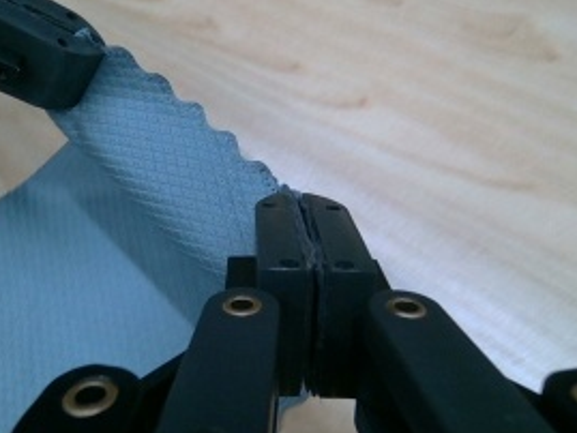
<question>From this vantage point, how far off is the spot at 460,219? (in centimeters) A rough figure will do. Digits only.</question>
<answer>16</answer>
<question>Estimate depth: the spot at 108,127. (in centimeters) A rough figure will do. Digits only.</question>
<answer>13</answer>
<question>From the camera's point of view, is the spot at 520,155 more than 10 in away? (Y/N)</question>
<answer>N.</answer>
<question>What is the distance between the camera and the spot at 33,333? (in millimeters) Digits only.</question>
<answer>137</answer>
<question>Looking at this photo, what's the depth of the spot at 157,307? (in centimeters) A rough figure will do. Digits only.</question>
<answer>14</answer>
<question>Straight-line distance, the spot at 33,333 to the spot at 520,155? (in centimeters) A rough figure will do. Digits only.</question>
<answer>17</answer>
